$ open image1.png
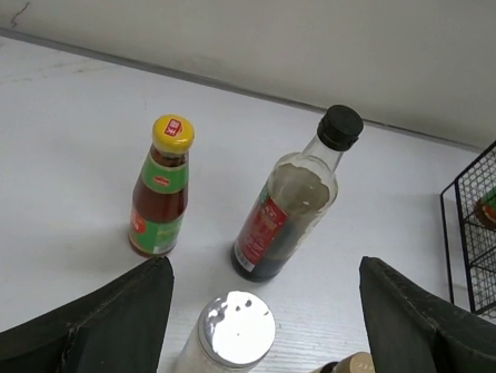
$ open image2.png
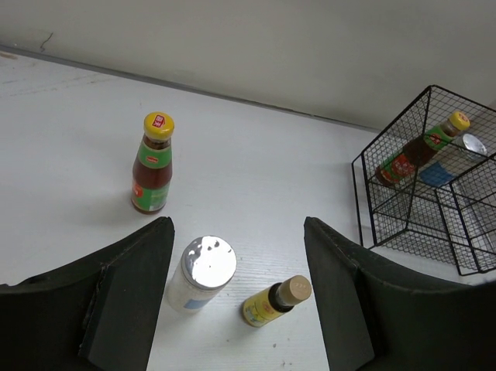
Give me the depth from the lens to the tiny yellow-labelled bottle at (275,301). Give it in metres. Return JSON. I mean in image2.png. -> {"estimate_m": 0.355}
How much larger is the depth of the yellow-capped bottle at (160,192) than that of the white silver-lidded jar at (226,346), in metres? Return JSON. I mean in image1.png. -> {"estimate_m": 0.085}
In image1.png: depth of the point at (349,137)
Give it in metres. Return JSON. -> {"estimate_m": 0.324}
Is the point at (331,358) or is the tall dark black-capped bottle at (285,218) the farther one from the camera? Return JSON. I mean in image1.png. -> {"estimate": "point at (331,358)"}
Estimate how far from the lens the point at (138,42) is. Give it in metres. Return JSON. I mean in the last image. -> {"estimate_m": 0.563}
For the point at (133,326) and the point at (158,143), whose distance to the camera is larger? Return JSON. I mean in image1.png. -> {"estimate": "point at (158,143)"}
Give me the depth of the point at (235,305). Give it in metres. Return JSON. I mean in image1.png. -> {"estimate_m": 0.321}
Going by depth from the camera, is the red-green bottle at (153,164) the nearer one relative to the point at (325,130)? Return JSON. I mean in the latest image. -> {"estimate": true}
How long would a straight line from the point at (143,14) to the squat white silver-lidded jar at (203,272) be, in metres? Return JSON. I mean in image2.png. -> {"estimate_m": 0.466}
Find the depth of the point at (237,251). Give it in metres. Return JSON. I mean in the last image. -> {"estimate_m": 0.489}
